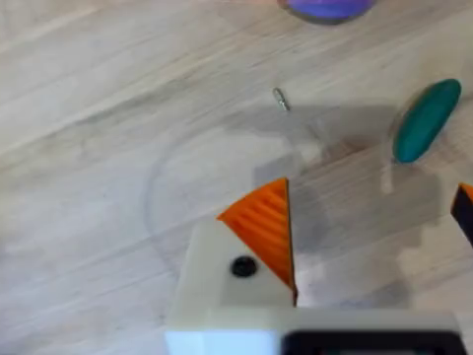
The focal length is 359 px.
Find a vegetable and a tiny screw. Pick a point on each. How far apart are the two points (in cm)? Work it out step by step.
Vegetable: pixel (426, 119), depth ≈ 32.9 cm
Tiny screw: pixel (280, 98), depth ≈ 36.1 cm
Difference across the image ≈ 13.7 cm
Depth difference = 36.1 − 32.9 = 3.2 cm
Total distance = √(difference across the image² + depth difference²) = √(13.7² + 3.2²) = 14.1 cm
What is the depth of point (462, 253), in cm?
36.5
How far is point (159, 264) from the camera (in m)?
0.38
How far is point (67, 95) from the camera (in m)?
0.37
